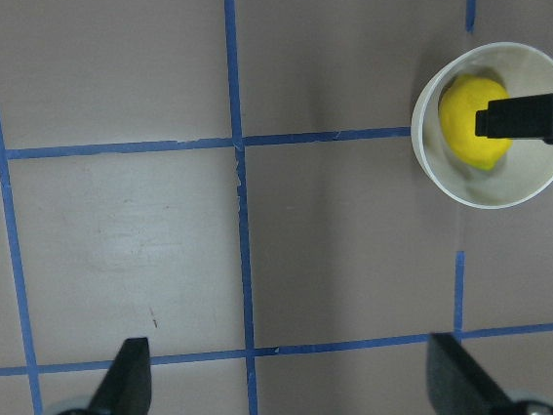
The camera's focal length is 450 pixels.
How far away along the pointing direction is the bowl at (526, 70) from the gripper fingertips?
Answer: Roughly 27.9 centimetres.
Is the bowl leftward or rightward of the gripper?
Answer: My answer: right.
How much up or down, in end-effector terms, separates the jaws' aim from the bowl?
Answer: A correction of 13.1 centimetres up.
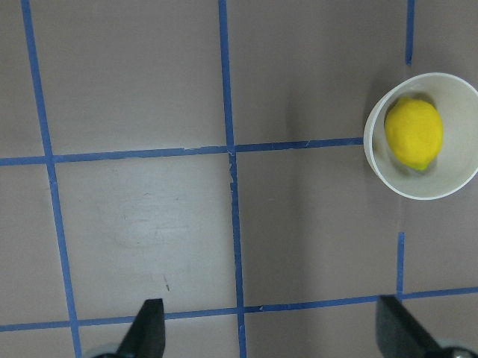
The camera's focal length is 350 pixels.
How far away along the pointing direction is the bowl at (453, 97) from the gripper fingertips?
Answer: Roughly 28.2 centimetres.
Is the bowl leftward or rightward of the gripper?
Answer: My answer: right.
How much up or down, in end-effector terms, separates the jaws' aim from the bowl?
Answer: A correction of 12.9 centimetres up.
